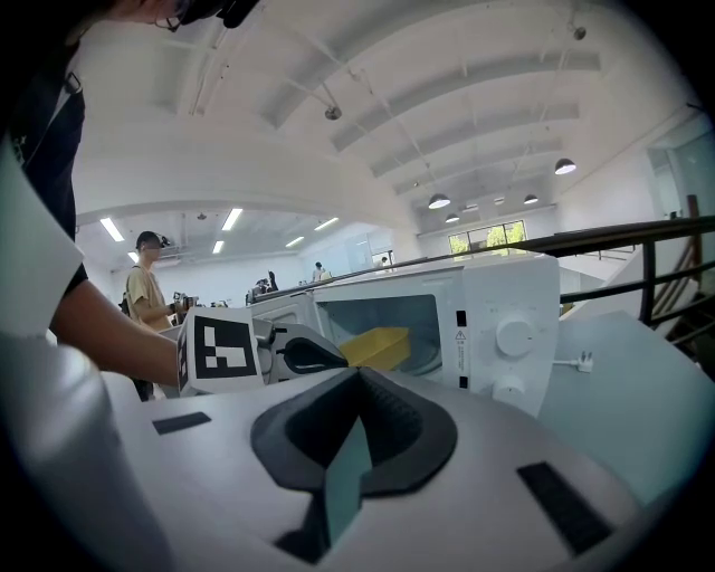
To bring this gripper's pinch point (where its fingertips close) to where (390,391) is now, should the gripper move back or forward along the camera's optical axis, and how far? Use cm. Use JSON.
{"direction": "back", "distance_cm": 3.2}

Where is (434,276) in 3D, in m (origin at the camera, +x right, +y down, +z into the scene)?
(0.098, -0.008, 0.213)

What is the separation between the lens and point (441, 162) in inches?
142.56

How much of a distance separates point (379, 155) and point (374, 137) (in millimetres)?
661

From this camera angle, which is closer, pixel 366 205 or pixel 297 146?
pixel 297 146

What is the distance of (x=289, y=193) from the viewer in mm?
2275

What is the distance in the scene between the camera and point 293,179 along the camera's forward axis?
2.316 meters

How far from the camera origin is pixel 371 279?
27.9 centimetres

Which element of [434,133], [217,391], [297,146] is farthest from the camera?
[434,133]

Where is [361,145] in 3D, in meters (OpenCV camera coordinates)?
(0.021, -2.907, 2.990)

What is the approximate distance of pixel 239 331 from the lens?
0.428ft

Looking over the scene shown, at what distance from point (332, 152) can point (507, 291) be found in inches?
154.22

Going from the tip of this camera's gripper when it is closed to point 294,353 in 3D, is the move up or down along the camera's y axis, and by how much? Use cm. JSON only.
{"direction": "down", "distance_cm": 3.9}

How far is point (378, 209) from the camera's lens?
4096 mm

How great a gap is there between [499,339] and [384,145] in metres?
4.285

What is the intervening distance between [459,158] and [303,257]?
5.515 metres

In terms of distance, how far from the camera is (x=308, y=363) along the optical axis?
0.714ft

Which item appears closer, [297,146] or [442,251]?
[297,146]

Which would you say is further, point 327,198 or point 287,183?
point 327,198

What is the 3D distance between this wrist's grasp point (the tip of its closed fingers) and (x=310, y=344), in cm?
12.5

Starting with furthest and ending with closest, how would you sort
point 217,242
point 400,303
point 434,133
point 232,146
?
point 217,242 → point 434,133 → point 232,146 → point 400,303

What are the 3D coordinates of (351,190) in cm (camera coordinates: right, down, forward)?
(-19.7, -201.3, 339.3)

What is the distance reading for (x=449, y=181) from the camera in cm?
436.4

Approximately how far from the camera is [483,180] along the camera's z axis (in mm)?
3971

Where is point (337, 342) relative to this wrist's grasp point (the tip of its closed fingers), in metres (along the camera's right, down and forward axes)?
(-0.055, 0.112, 0.341)

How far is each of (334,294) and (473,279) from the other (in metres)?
0.258

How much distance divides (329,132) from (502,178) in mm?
4949
